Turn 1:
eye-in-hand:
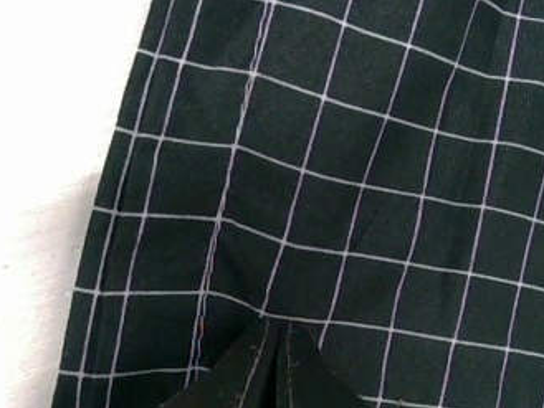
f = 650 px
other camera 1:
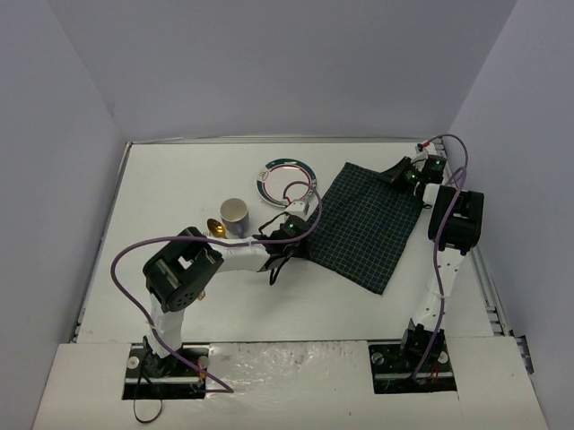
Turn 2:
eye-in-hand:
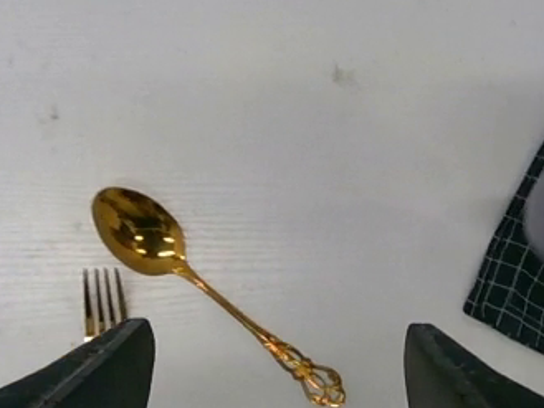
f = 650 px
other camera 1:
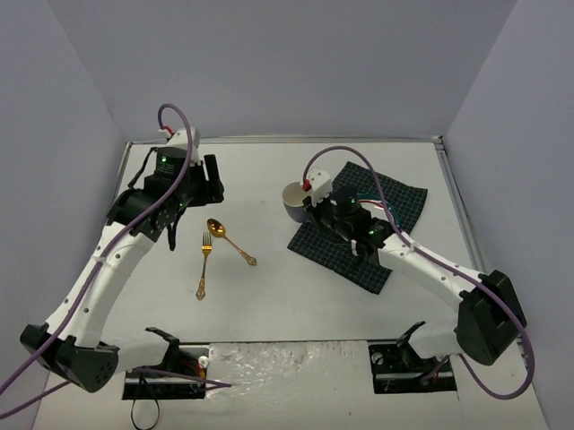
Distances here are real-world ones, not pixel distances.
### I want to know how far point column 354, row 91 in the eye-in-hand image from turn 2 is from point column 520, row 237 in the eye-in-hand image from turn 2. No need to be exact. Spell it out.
sixteen centimetres

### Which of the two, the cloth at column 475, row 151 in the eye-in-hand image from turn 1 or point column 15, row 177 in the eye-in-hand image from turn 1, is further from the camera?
the cloth at column 475, row 151 in the eye-in-hand image from turn 1

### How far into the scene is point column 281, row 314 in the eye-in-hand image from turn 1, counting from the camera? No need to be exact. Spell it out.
fourteen centimetres

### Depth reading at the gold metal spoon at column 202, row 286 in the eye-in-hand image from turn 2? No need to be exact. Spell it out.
forty-one centimetres

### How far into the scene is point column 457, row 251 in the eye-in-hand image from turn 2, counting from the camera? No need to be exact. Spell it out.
forty-five centimetres

